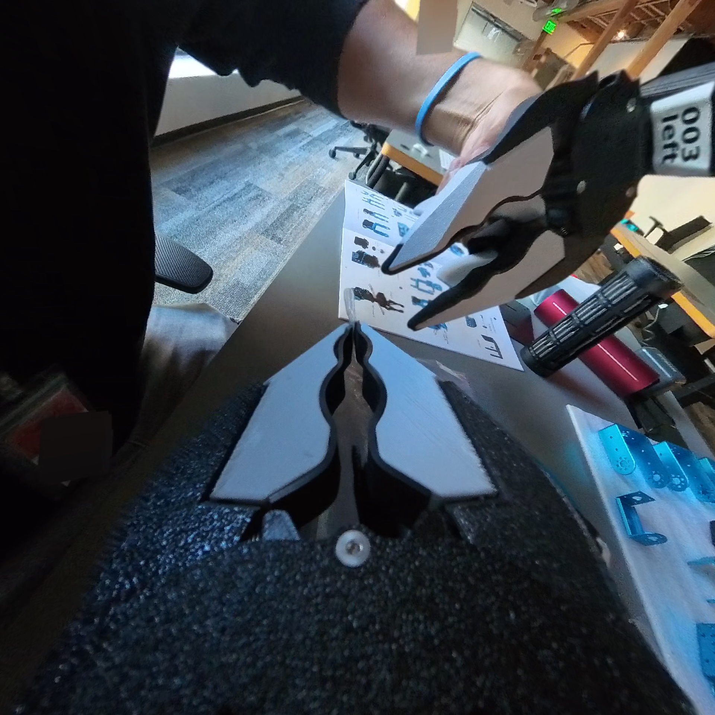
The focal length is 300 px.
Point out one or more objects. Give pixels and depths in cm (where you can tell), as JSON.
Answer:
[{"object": "white tray", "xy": [619, 503], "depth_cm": 33.1}, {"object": "instruction sheet", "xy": [387, 240]}, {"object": "red cylinder", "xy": [603, 359], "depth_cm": 49.4}, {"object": "black ribbed handle", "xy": [599, 313], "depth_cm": 37.5}, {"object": "small clear plastic bag", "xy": [348, 306]}]

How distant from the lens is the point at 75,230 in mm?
190

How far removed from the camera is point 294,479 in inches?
2.64

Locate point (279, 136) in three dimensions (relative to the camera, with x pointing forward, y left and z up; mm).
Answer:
(2673, 698, 1969)

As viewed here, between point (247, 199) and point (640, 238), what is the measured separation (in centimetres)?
251.9

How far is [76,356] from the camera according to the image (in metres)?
0.229

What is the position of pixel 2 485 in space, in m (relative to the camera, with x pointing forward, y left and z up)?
(0.226, 0.268, -0.096)

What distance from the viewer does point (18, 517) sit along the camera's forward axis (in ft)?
0.807

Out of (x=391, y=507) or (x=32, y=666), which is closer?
(x=391, y=507)

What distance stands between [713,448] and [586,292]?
2.811 metres

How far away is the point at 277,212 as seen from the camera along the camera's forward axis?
188.4 cm

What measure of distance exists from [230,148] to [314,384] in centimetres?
274.4

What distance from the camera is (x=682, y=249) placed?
13.739 feet

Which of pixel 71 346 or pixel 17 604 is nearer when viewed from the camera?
pixel 71 346

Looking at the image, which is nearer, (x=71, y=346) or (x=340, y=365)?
(x=340, y=365)

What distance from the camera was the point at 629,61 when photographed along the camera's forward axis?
4.935m

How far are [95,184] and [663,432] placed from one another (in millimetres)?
751

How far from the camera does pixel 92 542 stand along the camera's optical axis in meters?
0.164
